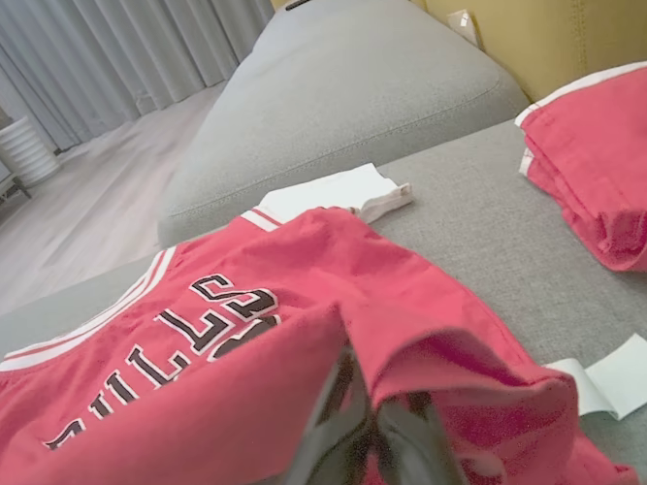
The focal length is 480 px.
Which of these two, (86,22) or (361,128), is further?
(86,22)

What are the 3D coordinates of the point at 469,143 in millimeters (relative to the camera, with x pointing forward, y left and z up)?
(427, -129, 87)

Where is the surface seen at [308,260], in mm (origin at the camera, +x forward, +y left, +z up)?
(299, 9, -11)

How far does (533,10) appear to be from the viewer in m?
0.58

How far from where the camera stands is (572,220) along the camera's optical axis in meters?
0.25

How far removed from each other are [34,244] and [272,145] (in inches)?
74.54

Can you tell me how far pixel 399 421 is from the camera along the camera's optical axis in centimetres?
7.5

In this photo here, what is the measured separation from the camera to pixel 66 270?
68.62 inches

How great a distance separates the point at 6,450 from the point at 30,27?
13.648ft

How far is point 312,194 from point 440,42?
53.2cm

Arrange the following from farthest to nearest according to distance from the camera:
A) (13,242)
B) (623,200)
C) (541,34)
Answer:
(13,242) > (541,34) > (623,200)

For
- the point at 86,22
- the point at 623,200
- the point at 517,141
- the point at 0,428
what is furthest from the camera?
the point at 86,22

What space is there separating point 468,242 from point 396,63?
56.7cm

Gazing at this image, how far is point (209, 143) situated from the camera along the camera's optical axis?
2.720ft

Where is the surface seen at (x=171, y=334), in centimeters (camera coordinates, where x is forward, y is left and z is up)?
(29.2, 9.1, -5.5)

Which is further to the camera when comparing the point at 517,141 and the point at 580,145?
the point at 517,141

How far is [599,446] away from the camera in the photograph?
0.16 meters

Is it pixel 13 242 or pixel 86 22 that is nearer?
pixel 13 242

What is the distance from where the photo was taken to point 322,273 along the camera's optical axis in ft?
0.95

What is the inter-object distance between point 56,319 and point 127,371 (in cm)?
19.3

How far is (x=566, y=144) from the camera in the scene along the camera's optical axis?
0.901ft

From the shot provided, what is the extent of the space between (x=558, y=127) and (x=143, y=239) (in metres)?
1.59

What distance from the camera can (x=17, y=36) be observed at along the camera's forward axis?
12.101 ft
